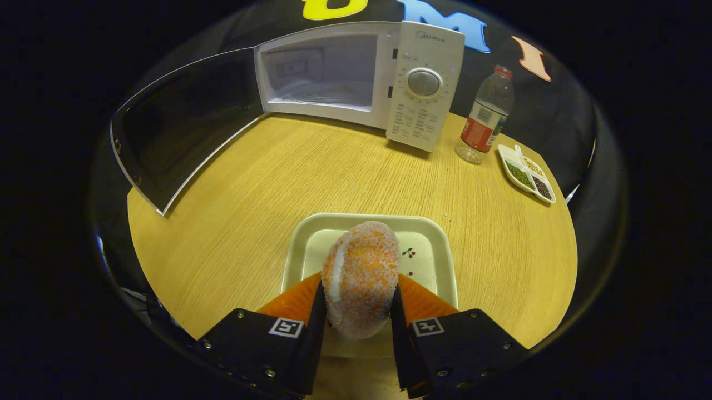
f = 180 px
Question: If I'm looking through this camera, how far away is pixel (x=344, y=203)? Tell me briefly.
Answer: Estimated at 7.8in.

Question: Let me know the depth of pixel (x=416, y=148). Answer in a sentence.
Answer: Pixel (x=416, y=148) sits about 10.8in away.

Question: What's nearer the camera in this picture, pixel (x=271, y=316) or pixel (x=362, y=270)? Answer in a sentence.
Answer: Pixel (x=271, y=316) is closer to the camera.

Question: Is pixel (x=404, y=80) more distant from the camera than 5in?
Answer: Yes.

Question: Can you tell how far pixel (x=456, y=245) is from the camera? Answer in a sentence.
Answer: Pixel (x=456, y=245) sits about 6.4in away.

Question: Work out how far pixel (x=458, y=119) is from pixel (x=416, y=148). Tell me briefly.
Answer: approx 10.3in

